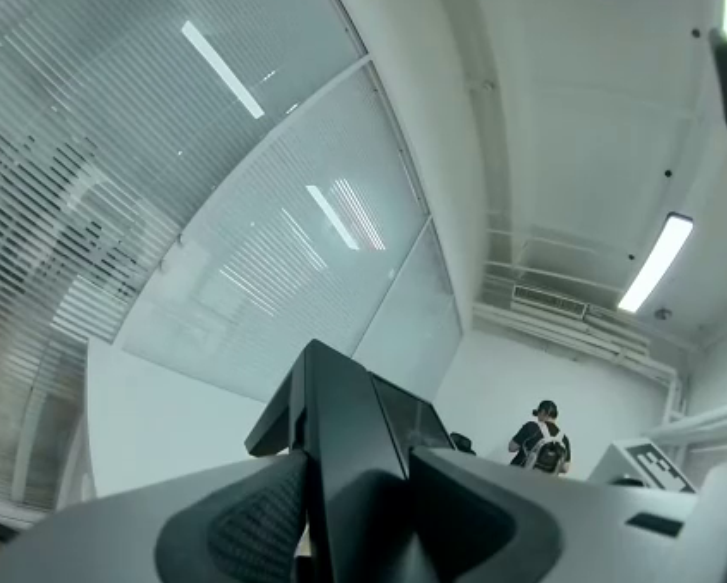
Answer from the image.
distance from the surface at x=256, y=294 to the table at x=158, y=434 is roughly 57.2 cm
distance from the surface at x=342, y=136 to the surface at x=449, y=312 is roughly 191.8 cm
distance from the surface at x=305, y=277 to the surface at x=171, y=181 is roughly 58.9 cm
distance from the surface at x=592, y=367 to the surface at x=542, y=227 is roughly 192.6 cm
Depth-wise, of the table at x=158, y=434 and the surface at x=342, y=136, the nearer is the table at x=158, y=434.
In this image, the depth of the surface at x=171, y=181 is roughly 59.4 cm.
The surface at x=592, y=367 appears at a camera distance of 258.6 cm.
